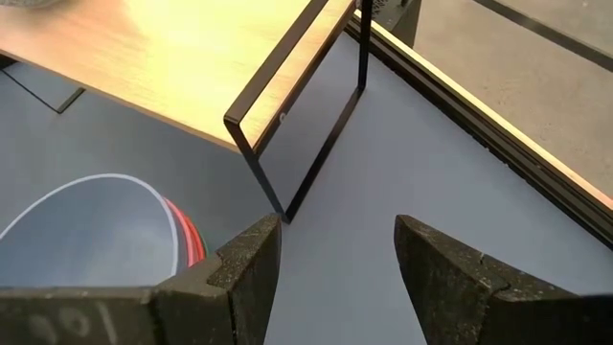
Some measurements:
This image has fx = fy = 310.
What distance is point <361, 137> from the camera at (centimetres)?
38.0cm
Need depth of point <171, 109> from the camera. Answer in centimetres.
22.4cm
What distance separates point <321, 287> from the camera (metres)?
0.302m
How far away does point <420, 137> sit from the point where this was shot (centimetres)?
36.9cm
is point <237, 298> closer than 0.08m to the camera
yes
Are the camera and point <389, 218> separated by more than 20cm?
yes
